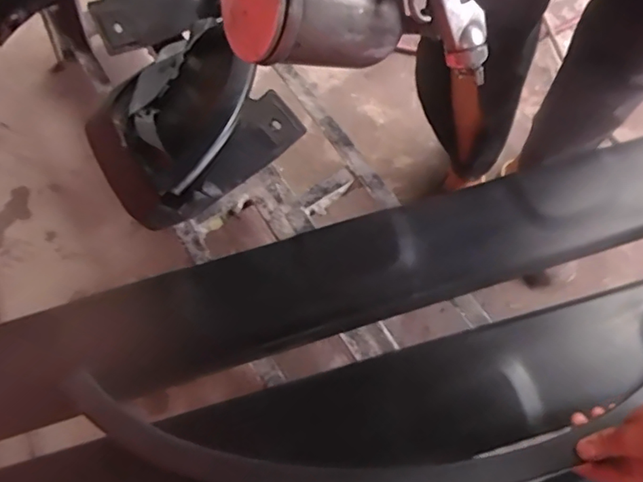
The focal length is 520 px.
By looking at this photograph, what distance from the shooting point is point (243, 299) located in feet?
2.108

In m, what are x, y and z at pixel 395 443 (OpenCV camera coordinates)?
(0.074, 0.202, 0.509)

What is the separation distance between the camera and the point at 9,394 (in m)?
0.633

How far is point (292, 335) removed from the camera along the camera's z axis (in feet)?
2.040

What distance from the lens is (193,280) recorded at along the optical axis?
0.659 meters

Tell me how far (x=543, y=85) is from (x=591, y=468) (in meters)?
0.885

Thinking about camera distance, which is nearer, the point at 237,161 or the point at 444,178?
the point at 237,161

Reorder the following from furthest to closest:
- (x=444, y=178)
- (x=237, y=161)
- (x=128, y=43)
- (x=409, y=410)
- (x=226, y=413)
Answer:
(x=444, y=178) > (x=128, y=43) > (x=237, y=161) > (x=226, y=413) > (x=409, y=410)

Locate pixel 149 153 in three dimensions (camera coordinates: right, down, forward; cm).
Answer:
(-22.6, -11.7, 74.0)

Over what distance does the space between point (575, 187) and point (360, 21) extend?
40.9cm

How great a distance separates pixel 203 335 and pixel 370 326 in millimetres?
198

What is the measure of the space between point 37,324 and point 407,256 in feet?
1.435

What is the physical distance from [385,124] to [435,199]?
499mm

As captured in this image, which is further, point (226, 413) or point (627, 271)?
point (627, 271)

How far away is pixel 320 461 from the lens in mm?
501

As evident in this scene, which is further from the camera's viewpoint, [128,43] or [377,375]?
[128,43]

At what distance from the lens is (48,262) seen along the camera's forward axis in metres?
1.093

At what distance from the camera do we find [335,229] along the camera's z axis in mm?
651

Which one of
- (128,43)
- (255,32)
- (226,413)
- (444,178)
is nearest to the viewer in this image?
(255,32)

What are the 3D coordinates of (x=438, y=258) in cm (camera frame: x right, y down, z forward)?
(14.0, 2.1, 61.0)

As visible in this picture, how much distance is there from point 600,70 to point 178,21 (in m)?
0.591

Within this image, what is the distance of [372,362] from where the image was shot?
59.1 centimetres

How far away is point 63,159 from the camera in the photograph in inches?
44.43
